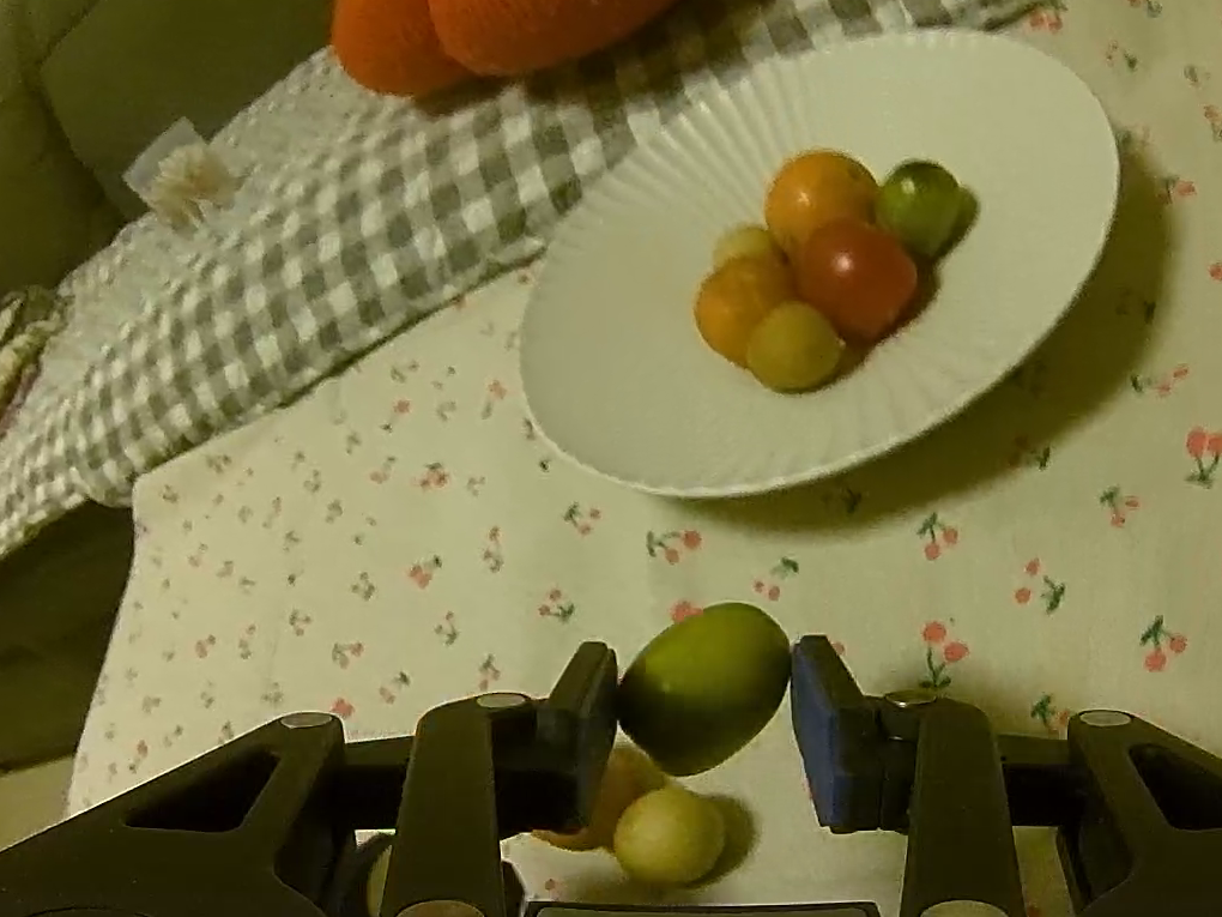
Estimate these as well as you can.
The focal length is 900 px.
(1) If the orange fruit located at column 820, row 188 and the green fruit located at column 700, row 692 swapped places, would the orange fruit located at column 820, row 188 look smaller to the camera afterward? Return JSON.
Solution: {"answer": "no"}
(2) To spot the orange fruit located at column 820, row 188 near the beginning of an edge-to-edge sweep of the photo, should the sweep begin at the right or left edge? Return JSON.
Solution: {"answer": "right"}
(3) Does `assert z(the green fruit located at column 700, row 692) >= z(the orange fruit located at column 820, row 188)` pass, with z the distance along the camera's optical axis? Return JSON.
Solution: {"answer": "no"}
